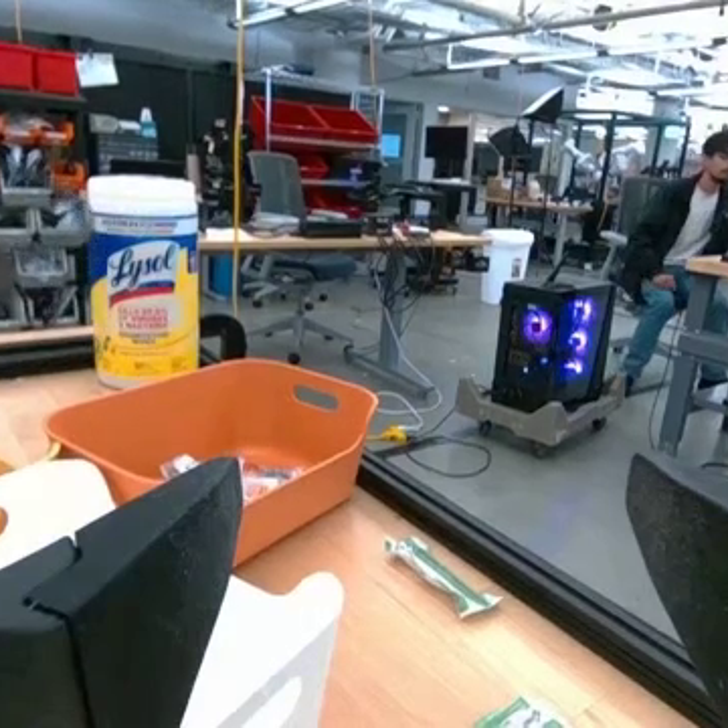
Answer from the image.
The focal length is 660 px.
The forward offset of the green-and-white strip packet at (409,549) from the gripper's fingertips along the tool axis is 26.7 cm.
Per the wrist feed, pointing the jaws at the green-and-white strip packet at (409,549) needs a move down.
